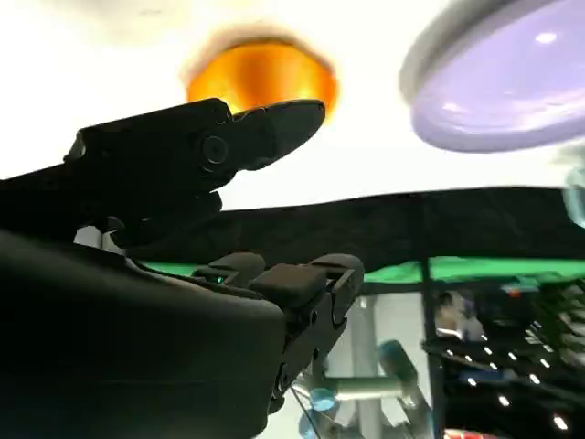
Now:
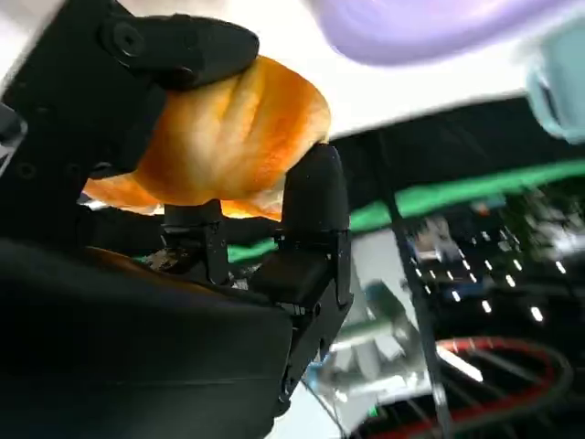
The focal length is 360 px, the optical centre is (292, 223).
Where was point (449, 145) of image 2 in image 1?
[488, 223]
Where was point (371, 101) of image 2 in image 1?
[427, 172]
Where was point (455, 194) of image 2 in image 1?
[487, 269]
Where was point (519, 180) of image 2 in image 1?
[556, 270]
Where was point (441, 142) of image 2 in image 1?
[481, 218]
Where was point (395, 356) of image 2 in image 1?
[399, 423]
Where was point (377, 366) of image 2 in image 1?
[379, 430]
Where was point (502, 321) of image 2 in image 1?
[519, 423]
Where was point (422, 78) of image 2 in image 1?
[474, 161]
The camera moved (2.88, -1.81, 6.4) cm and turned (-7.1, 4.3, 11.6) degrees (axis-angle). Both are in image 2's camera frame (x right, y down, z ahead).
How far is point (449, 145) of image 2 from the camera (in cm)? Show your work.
Same point in image 1: (488, 223)
Lens distortion: small
Without the rotation = (488, 223) rotated by (7.1, -4.3, -11.6) degrees = (449, 143)
Shift in y = 143 - 145 = -2 px, too small to triangulate
Estimated depth ~ 76.4 cm
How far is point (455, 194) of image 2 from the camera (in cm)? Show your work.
Same point in image 1: (487, 269)
Lens distortion: small
Without the rotation = (487, 269) rotated by (7.1, -4.3, -11.6) degrees = (454, 188)
Shift in y = 188 - 194 = -6 px, too small to triangulate
Estimated depth ~ 83.4 cm
